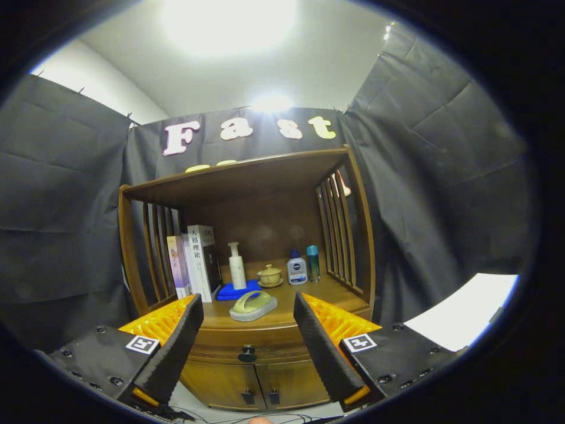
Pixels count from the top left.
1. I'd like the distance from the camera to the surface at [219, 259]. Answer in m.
0.67
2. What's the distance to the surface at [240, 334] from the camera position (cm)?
31
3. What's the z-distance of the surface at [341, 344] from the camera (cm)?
7
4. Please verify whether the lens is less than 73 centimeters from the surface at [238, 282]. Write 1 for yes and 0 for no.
1
